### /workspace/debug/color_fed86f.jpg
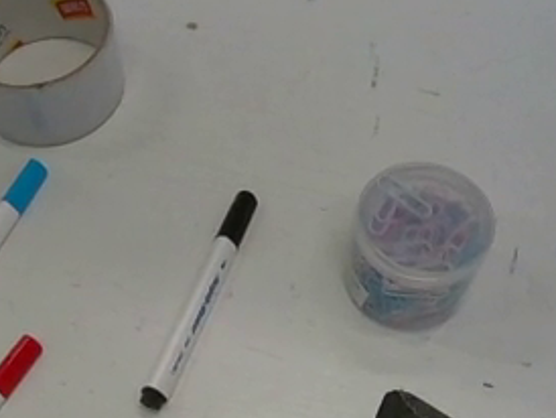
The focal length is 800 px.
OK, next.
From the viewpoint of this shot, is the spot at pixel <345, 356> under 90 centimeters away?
Yes
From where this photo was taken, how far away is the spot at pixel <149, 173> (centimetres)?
Around 42.6 centimeters
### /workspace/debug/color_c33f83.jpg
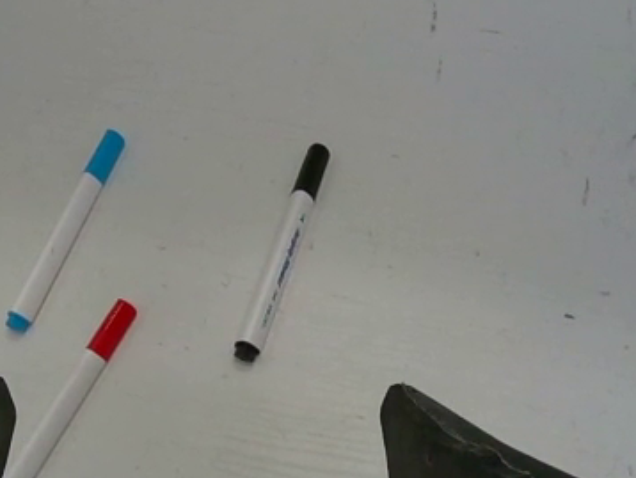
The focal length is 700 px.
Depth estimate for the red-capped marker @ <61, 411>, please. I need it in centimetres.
Around 31.7 centimeters
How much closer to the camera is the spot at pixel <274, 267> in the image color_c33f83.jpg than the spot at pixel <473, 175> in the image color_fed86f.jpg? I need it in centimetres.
8.2 centimeters
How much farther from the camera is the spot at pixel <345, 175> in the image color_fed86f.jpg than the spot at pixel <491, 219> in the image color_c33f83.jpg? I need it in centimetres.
6.1 centimeters
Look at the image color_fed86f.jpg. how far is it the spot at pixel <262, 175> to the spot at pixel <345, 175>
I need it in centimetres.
Around 4.4 centimeters
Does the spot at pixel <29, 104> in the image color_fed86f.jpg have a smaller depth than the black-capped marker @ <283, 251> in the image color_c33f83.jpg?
No
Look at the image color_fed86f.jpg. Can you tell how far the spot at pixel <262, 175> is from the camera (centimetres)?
Around 42.8 centimeters
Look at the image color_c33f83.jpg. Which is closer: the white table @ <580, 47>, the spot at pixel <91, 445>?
The spot at pixel <91, 445>
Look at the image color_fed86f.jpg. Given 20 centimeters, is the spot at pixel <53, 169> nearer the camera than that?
No
